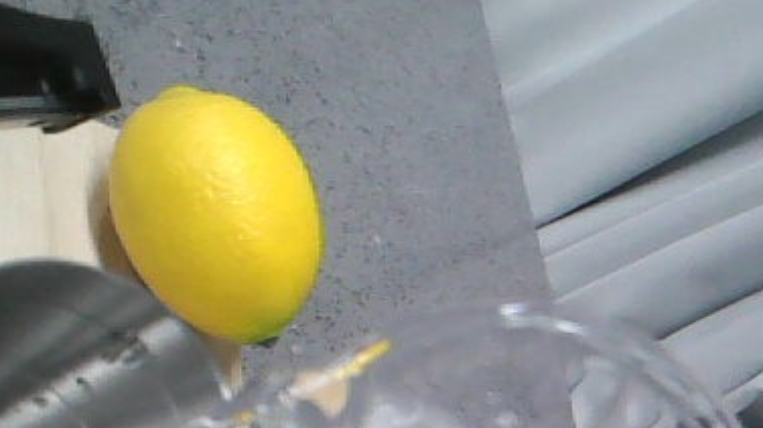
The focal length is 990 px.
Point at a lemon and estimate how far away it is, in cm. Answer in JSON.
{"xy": [214, 207], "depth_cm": 30.5}
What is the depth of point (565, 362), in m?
0.119
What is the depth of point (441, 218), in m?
0.582
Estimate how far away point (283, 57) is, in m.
0.490
